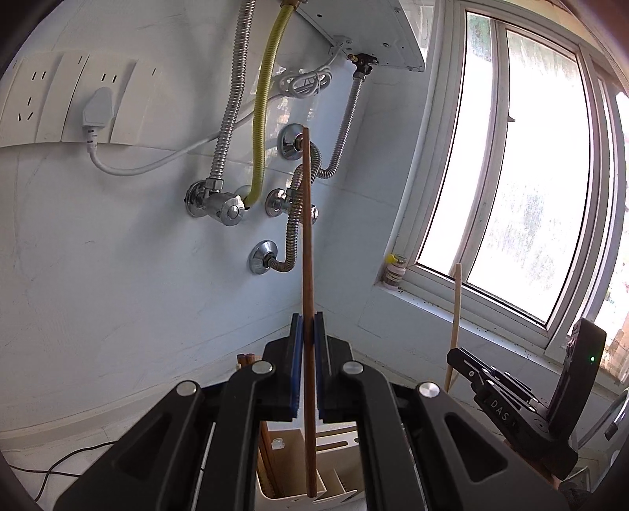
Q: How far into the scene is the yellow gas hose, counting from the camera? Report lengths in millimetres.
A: 232 mm
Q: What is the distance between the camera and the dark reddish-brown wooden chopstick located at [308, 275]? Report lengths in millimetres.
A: 138 mm
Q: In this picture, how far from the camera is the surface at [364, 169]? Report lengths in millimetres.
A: 555 mm
